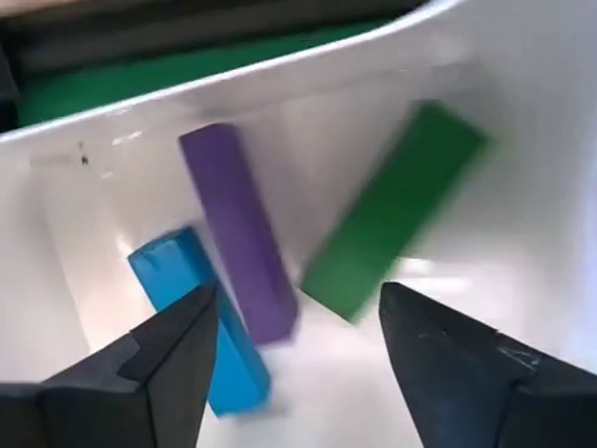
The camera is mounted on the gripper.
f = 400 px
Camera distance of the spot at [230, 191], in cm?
13.9 centimeters or so.

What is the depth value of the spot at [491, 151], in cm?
Around 13.9 centimeters.

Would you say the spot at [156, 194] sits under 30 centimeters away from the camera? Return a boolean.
true

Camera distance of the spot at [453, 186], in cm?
It's 13.9 centimeters away.

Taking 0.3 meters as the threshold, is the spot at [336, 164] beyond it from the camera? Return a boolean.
false

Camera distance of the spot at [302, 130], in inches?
5.7 inches from the camera.

